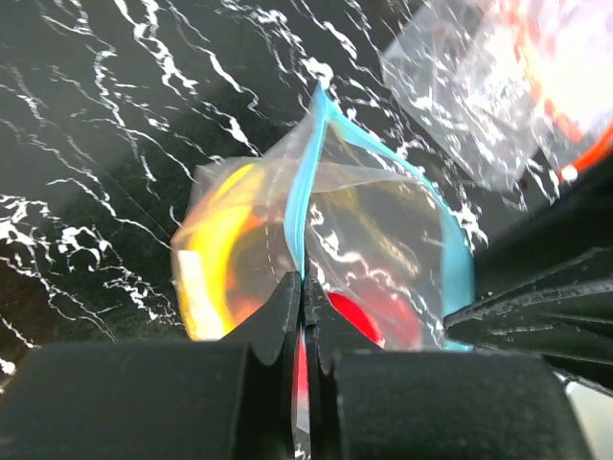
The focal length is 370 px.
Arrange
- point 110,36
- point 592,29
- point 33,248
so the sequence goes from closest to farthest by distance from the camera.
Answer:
1. point 33,248
2. point 110,36
3. point 592,29

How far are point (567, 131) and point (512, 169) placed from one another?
8.7 centimetres

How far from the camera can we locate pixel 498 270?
16.8 cm

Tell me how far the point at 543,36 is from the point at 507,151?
0.461ft

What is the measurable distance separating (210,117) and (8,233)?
215mm

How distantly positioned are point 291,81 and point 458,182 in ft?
0.791

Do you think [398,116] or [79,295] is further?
[398,116]

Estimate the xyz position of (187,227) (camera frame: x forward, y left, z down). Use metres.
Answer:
(0.365, 0.118, -0.006)

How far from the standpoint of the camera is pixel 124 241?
1.170ft

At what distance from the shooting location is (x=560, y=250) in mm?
152

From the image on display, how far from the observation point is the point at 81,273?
0.343 m

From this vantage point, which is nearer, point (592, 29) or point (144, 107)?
point (144, 107)

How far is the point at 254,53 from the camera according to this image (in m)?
0.414

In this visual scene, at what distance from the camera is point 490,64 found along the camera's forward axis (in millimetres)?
473

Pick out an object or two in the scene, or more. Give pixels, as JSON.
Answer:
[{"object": "light blue zipper", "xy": [306, 182]}]

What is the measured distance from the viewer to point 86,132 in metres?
0.357

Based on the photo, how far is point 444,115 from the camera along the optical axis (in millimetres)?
477

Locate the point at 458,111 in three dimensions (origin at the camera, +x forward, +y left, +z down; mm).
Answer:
(483, -196, -159)
